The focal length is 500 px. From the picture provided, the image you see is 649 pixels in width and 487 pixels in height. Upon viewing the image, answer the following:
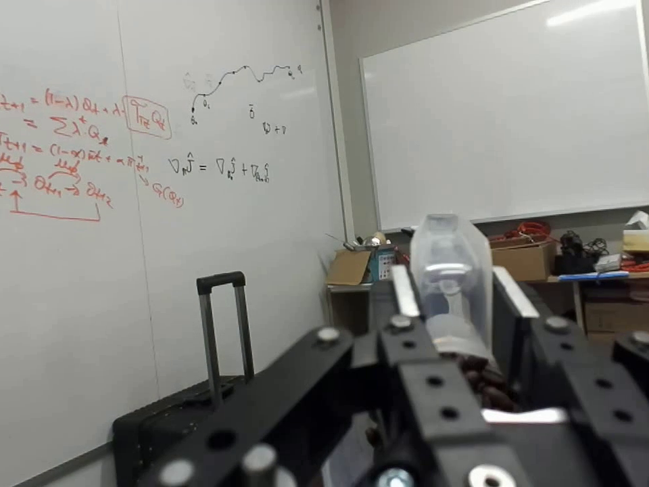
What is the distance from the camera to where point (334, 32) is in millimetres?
3125

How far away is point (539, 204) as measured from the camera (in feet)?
7.482

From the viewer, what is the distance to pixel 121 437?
5.458 ft

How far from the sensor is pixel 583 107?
2174 mm

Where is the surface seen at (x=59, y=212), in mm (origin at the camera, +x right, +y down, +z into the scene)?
(-830, -97, 1618)

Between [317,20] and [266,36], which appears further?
[317,20]

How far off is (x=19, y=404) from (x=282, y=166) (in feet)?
5.231

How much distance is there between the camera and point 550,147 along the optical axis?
7.398 feet

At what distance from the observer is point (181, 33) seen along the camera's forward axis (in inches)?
86.15

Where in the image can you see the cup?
[453, 285]

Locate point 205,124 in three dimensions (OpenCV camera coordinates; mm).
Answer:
(-523, -527, 2227)

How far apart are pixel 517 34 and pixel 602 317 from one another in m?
1.410

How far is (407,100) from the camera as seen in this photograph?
108.39 inches

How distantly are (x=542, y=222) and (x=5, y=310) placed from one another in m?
2.107

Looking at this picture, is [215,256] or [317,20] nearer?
[215,256]

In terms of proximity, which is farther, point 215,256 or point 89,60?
point 215,256

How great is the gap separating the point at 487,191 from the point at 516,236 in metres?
0.362

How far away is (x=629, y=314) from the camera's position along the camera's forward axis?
5.788ft
